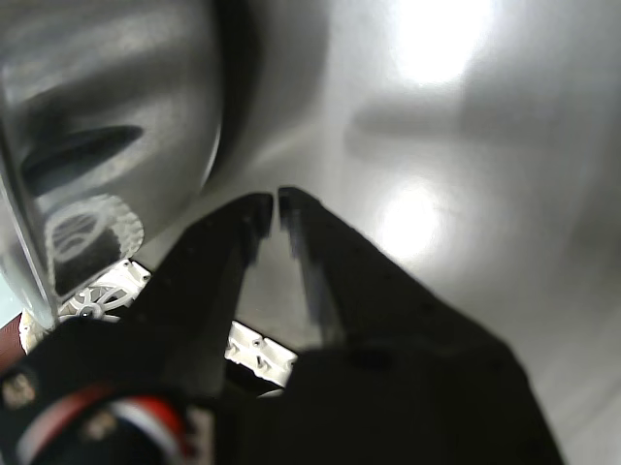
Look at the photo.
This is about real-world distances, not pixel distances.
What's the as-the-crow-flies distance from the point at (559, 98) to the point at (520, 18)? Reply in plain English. Close to 2.5cm.
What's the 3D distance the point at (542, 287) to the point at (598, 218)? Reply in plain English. Around 3.5cm, point to point.
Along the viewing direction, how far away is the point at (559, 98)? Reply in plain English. Depth: 9.2cm.
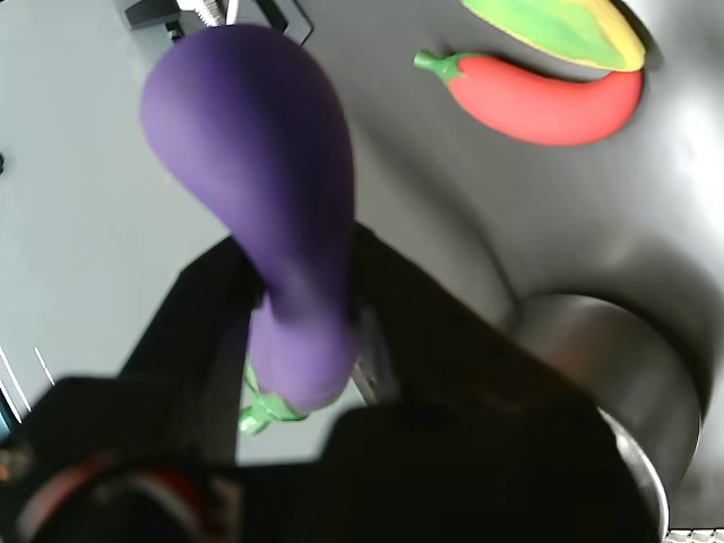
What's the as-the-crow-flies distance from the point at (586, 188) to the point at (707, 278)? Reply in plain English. Close to 9.6cm.
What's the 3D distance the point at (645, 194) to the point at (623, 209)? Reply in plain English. Around 1.9cm, point to point.
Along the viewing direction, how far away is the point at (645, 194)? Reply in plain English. Depth: 23.1cm.
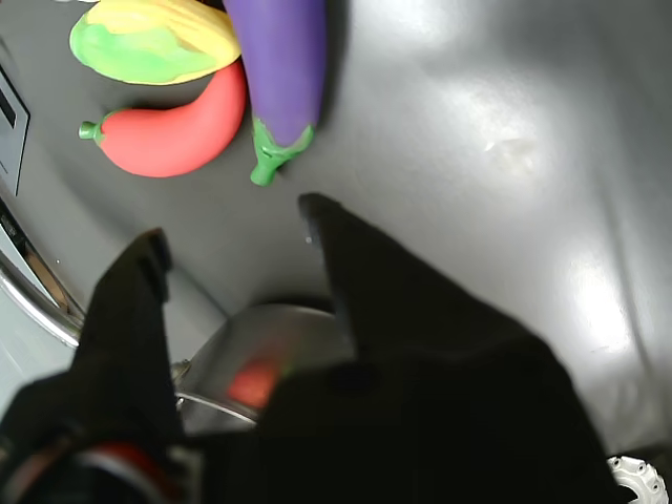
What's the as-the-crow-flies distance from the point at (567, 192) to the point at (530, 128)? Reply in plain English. Close to 3.4cm.
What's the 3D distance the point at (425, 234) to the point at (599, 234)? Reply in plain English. Around 9.1cm, point to point.
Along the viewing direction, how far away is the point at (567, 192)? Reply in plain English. Depth: 17.7cm.
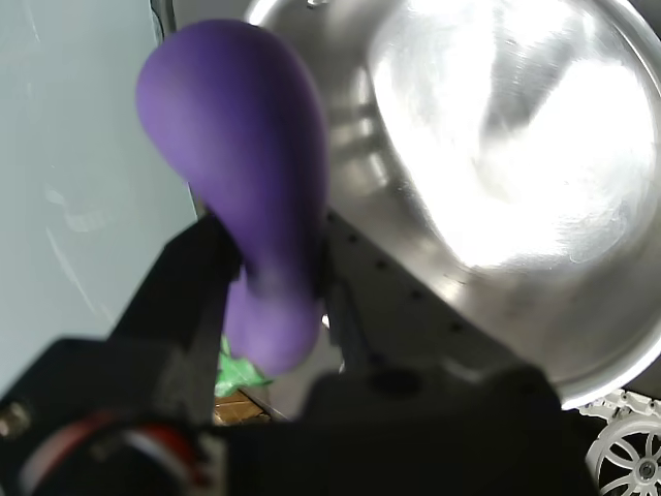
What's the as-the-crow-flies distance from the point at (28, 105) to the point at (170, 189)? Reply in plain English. Close to 18.0cm.
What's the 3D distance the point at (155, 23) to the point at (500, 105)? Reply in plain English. Around 33.2cm, point to point.
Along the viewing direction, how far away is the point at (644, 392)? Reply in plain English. Depth: 22.3cm.
